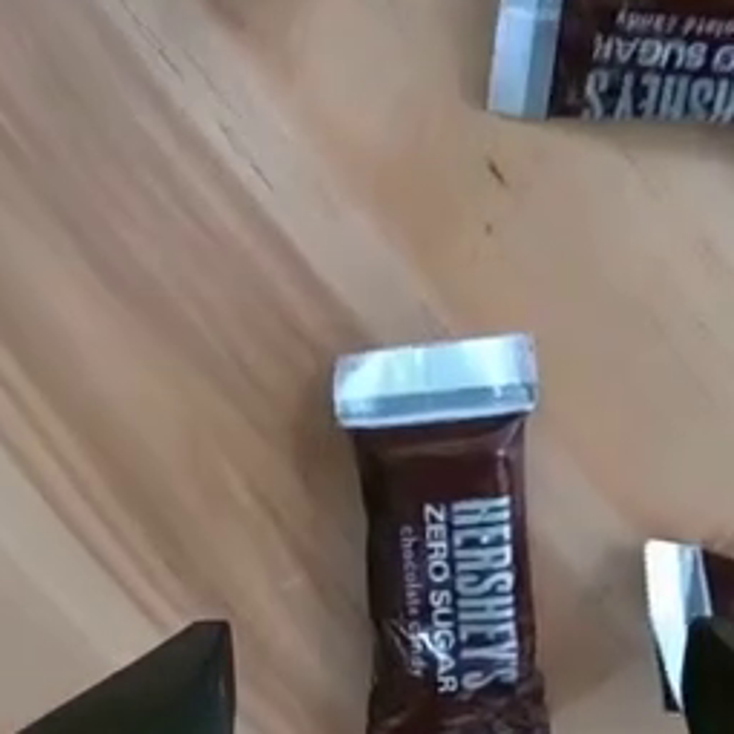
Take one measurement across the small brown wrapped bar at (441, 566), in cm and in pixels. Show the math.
True size ≈ 2.7 cm
Endpoints: (368, 573), (529, 558)
Size in pixels = √((529 − 368)² + (573 − 558)²) = 162 px
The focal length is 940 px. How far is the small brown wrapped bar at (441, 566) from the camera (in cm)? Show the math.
Depth = focal length × true size ÷ size in pixels = 940 × 2.7 ÷ 162 = 15.7 cm
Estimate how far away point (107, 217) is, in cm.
15.3
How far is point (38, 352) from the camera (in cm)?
16.0
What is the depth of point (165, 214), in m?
0.152
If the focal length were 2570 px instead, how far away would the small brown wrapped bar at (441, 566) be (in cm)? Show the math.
Depth = focal length × true size ÷ size in pixels = 2570 × 2.7 ÷ 162 = 42.8 cm
